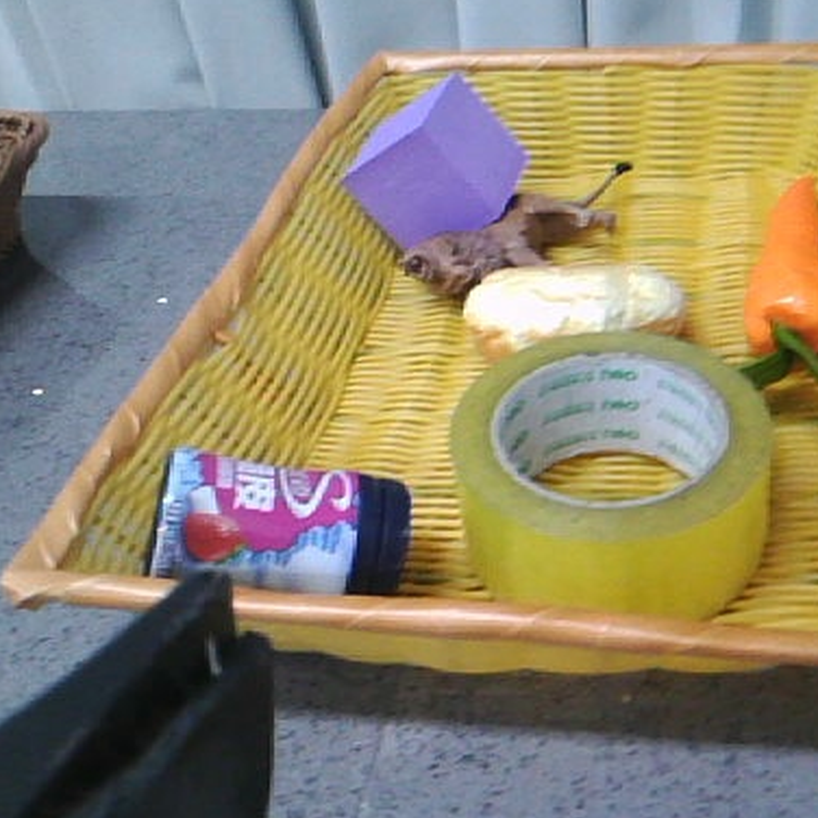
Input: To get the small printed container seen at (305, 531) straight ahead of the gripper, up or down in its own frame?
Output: Down.
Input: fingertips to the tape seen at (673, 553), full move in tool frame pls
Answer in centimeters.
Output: Right 4 centimeters / down 11 centimeters / forward 19 centimeters.
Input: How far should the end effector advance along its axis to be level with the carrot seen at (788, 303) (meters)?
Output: Roughly 0.33 meters.
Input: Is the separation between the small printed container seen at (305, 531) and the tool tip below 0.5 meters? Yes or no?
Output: Yes.
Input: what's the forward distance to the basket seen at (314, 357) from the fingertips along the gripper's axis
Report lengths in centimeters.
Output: Roughly 35 centimeters.
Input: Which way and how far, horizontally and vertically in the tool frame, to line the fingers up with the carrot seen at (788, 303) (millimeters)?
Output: Right 103 millimeters / down 69 millimeters.
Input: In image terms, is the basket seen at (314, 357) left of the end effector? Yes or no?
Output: Yes.
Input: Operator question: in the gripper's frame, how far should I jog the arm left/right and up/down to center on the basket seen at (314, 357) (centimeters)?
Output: Left 10 centimeters / down 10 centimeters.
